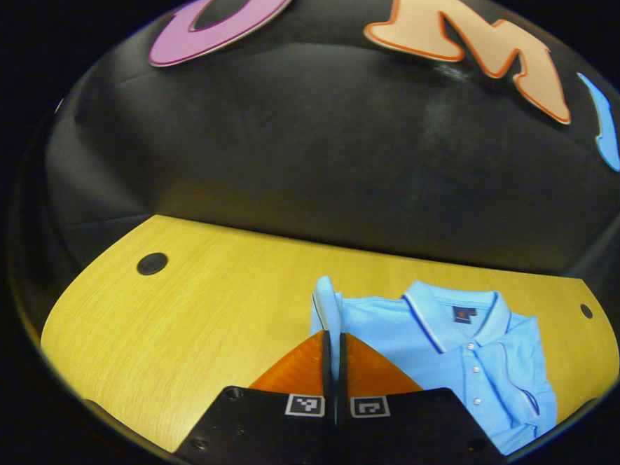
[INFO] 3D distance between pixel <499, 255> and pixel <483, 230> (metres): 0.082
[INFO] farther from camera (pixel <360, 351> vs pixel <499, 255>): pixel <499, 255>
[INFO] distance pixel <509, 197> to pixel <181, 238> (metres): 0.504
[INFO] pixel <397, 330> camera distance (metres): 0.203
